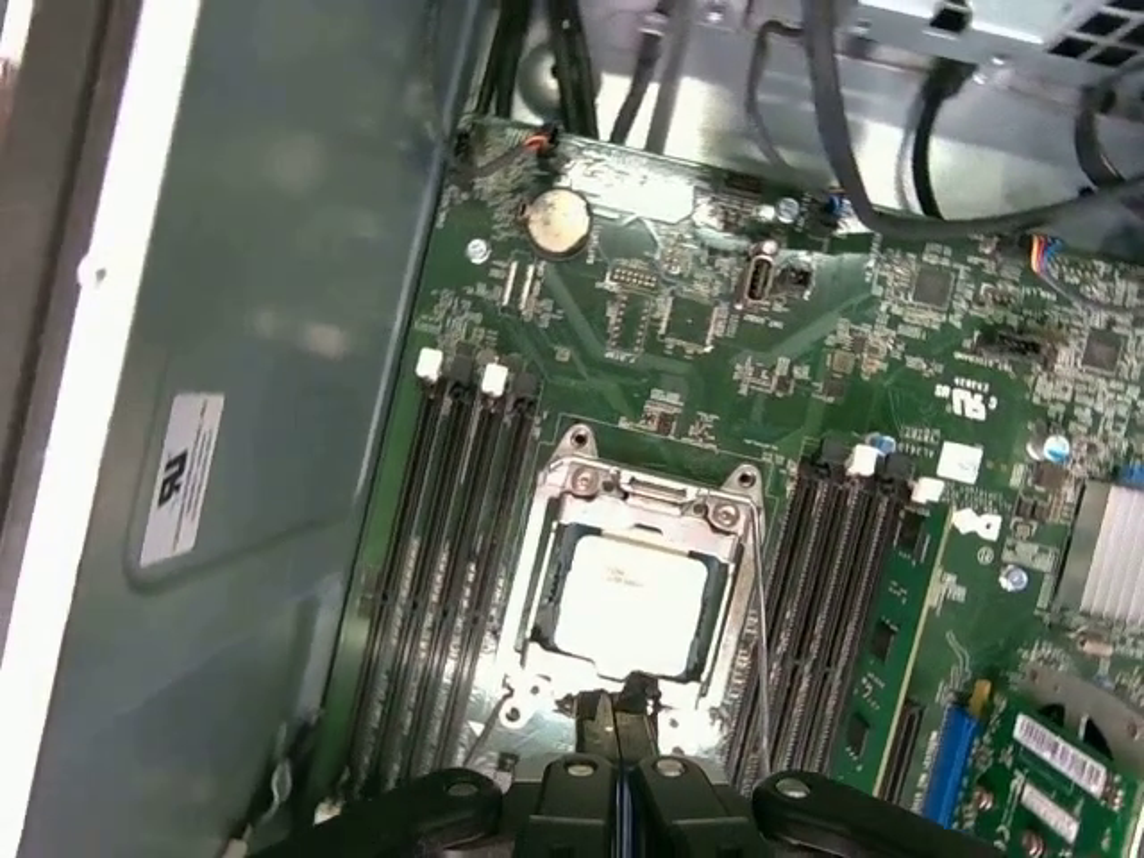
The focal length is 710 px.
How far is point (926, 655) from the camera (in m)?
0.233
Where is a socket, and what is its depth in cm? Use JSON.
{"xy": [633, 483], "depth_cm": 22.7}
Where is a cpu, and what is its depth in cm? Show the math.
Location: (630, 599)
Opposite edges: (562, 592), (695, 628)
Size in the image = sqrt((695 - 562)^2 + (628 - 592)^2) = 138 px
True size ≈ 4.4 cm
Distance from the camera = focal length * true size / size in the image = 710 * 4.4 / 138 = 22.6 cm
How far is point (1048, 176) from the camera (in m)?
0.240
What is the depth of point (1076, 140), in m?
0.217
